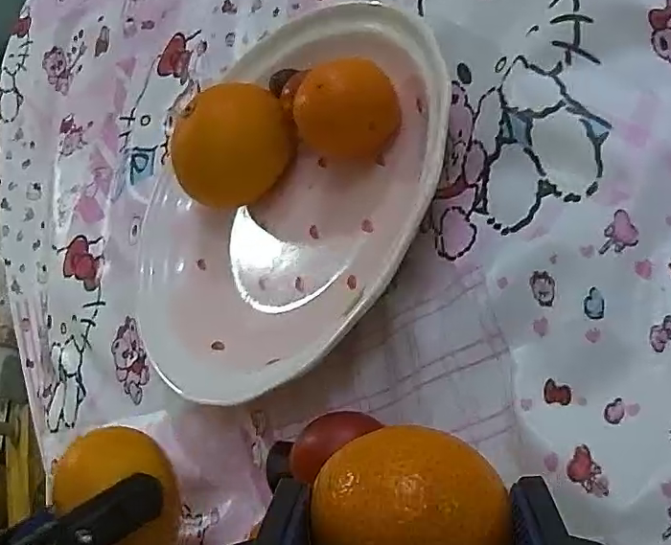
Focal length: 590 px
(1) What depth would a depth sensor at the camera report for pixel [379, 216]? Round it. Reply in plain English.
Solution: From the viewpoint of this photo, pixel [379, 216] is 9 inches away.
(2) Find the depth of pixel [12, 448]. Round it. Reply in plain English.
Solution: The distance between the lens and pixel [12, 448] is 57 inches.
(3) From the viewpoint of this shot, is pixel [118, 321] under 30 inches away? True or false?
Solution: True
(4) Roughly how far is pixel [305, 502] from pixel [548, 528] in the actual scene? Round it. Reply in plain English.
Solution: The 3D distance between pixel [305, 502] and pixel [548, 528] comes to 2 inches.
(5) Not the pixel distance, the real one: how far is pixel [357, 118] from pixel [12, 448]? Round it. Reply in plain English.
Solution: Pixel [357, 118] and pixel [12, 448] sit about 64 inches from each other.
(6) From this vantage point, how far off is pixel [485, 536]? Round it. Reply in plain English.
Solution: In camera coordinates, pixel [485, 536] has a depth of 4 inches.
